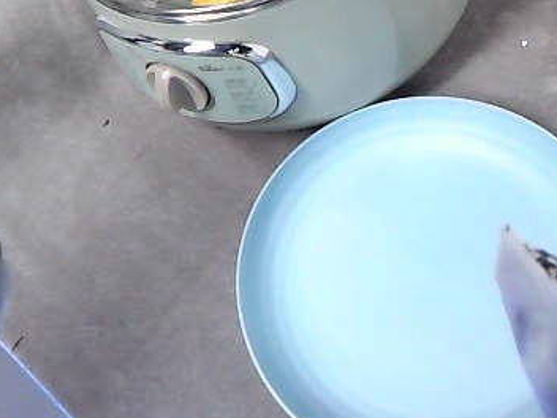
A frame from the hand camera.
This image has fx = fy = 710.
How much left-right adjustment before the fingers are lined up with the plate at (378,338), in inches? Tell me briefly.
For the plate at (378,338): 2.5 inches right.
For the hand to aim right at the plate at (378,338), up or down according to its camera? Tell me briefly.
Direction: down.
